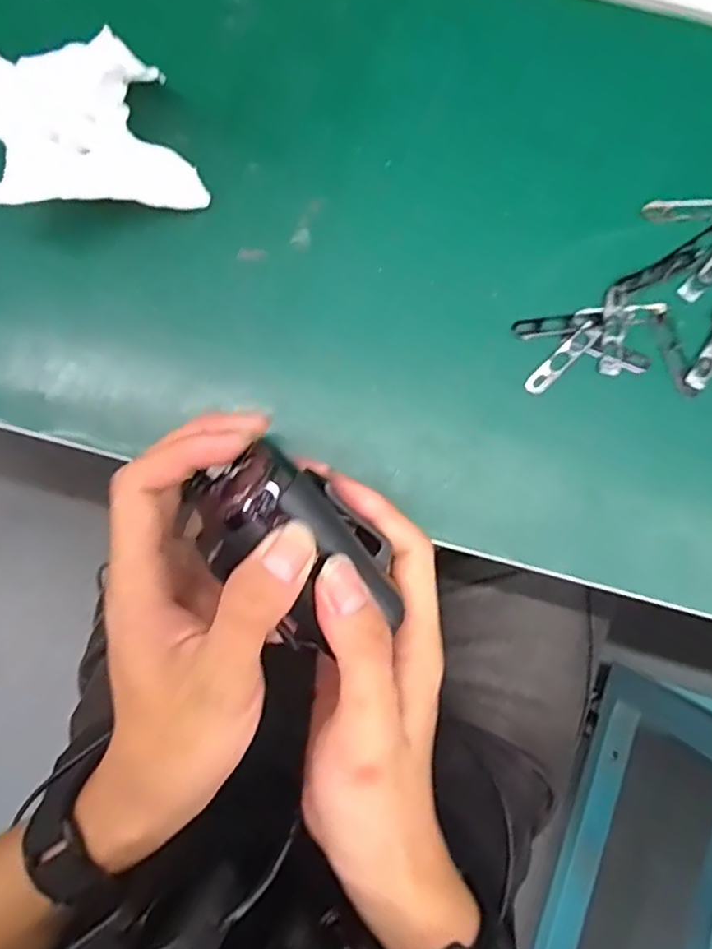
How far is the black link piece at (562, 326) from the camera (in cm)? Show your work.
Edges: (511, 332), (602, 316)
Physical span ≈ 4.5 cm
Span in the image = sqrt((602 - 511)^2 + (332 - 316)^2) = 92 px
Focal length ≈ 650 px
Depth = focal length * physical span / span in the image = 650 * 4.5 / 92 = 31.8 cm
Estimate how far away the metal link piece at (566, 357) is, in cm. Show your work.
Edges: (525, 391), (596, 325)
Physical span ≈ 4.6 cm
Span in the image = sqrt((596 - 525)^2 + (391 - 325)^2) = 97 px
Depth = focal length * physical span / span in the image = 650 * 4.6 / 97 = 30.8 cm
